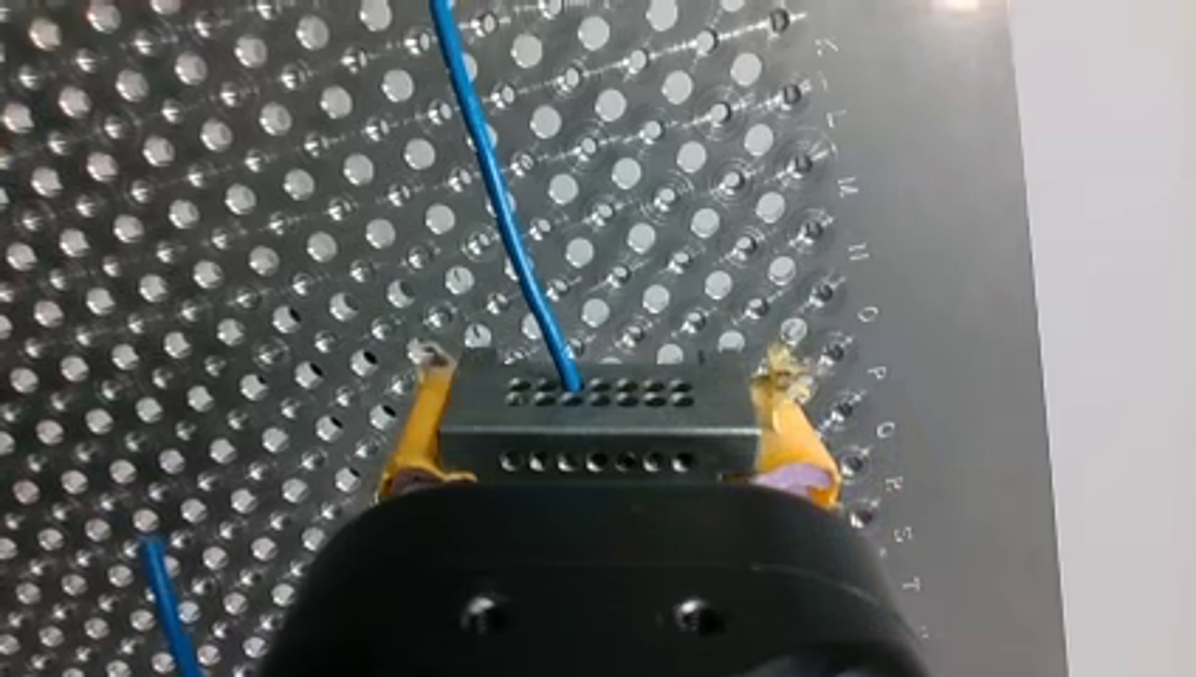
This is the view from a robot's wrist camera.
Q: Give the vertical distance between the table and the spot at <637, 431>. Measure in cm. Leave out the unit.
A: 15.7
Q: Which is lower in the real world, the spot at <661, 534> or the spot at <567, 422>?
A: spot at <567, 422>
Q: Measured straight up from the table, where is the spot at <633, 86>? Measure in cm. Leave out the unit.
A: 0.0
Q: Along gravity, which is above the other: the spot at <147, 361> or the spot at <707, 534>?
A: spot at <707, 534>
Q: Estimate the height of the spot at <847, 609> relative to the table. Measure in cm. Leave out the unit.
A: 19.6
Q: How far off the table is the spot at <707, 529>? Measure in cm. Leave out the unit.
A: 18.8
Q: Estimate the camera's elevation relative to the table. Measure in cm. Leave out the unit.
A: 26.0
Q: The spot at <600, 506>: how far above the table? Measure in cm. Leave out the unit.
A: 18.5
